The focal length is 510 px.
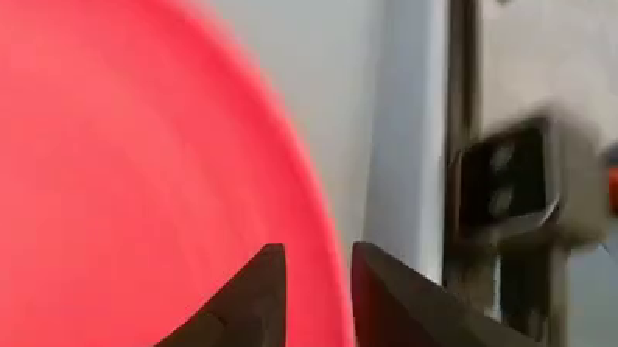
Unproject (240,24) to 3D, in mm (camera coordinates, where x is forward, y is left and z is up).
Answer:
(197, 27, 59)

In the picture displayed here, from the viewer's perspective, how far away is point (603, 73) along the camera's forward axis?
1.48 metres

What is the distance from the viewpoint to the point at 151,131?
0.557ft

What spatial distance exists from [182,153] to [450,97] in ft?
0.35

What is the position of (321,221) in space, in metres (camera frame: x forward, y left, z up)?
(0.164, -0.004, -0.016)

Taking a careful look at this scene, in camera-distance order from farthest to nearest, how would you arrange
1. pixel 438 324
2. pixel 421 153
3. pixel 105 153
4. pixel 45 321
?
pixel 421 153, pixel 105 153, pixel 45 321, pixel 438 324

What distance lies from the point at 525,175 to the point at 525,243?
0.02 meters

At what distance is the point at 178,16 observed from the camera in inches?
7.24

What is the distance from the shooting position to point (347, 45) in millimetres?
206

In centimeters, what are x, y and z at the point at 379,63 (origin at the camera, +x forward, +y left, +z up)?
(20.8, -2.8, 4.5)

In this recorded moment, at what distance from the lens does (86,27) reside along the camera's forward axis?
172 millimetres

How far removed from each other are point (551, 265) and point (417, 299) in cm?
10.1

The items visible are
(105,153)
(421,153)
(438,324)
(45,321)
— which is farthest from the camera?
(421,153)

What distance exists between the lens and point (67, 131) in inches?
6.29

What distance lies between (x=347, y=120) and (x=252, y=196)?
5.0 centimetres

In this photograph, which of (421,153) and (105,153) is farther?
(421,153)

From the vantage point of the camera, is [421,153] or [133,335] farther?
[421,153]

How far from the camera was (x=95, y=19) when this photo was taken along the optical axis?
0.17 m

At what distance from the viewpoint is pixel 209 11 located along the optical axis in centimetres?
19.4

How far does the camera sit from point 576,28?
4.931ft

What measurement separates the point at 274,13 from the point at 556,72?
4.524ft

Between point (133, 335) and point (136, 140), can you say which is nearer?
point (133, 335)

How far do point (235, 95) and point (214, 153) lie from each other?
24mm
